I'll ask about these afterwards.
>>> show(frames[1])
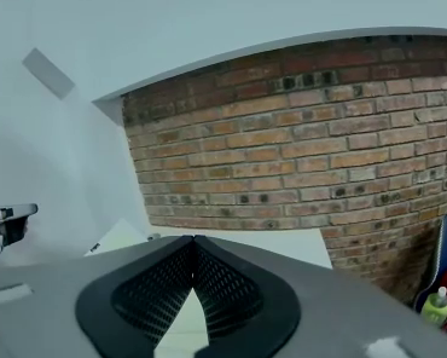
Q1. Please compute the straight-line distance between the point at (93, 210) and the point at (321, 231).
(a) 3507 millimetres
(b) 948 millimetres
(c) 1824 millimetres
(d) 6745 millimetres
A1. b

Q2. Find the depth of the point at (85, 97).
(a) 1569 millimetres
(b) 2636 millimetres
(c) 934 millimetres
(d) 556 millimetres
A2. d

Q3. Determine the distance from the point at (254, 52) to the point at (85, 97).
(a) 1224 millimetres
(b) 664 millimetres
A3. b

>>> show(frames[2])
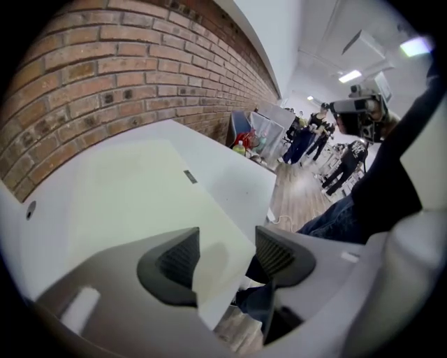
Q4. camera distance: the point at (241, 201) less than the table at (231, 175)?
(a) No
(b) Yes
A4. b

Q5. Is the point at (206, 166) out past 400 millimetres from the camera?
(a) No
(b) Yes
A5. a

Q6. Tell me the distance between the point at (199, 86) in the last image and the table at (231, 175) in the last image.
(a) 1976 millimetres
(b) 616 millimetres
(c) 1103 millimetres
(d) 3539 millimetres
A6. b

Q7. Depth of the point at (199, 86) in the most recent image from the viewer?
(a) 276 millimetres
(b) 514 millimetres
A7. b

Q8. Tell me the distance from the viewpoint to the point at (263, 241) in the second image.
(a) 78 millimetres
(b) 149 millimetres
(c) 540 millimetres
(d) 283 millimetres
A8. a

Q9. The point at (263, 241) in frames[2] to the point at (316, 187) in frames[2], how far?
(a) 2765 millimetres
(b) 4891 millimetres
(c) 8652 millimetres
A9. a

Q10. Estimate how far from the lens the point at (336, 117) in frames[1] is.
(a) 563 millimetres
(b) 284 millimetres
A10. a

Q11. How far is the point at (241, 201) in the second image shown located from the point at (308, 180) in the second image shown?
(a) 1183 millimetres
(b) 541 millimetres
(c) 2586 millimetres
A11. c

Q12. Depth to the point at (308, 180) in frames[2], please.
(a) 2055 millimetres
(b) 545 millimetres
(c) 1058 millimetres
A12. a

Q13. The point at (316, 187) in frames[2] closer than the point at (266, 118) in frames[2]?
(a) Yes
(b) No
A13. b

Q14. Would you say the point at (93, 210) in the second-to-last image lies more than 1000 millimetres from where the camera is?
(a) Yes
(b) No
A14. b

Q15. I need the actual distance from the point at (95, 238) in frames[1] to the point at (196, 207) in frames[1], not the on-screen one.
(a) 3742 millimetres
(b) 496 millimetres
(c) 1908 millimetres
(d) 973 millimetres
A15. b

